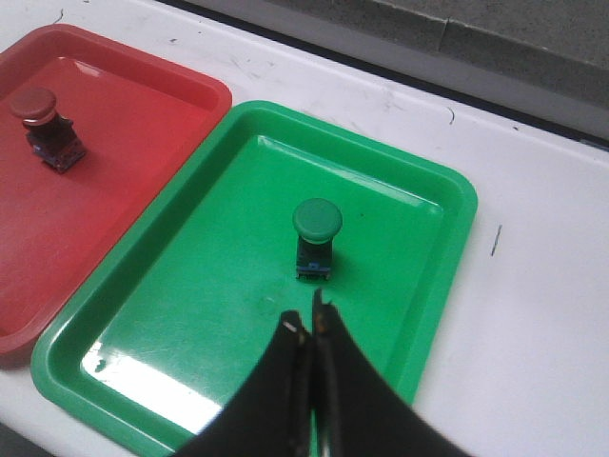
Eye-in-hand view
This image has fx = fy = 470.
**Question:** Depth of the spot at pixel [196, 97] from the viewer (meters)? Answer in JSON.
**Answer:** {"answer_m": 0.512}

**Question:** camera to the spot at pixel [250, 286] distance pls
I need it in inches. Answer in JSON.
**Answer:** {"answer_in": 16.0}

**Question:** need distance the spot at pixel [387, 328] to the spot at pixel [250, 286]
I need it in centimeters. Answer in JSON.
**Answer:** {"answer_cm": 12.1}

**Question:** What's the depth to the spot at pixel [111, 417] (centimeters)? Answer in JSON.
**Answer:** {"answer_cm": 32.4}

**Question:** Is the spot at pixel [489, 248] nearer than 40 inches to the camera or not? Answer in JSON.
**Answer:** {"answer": true}

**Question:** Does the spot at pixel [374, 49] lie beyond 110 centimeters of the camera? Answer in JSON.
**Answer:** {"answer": false}

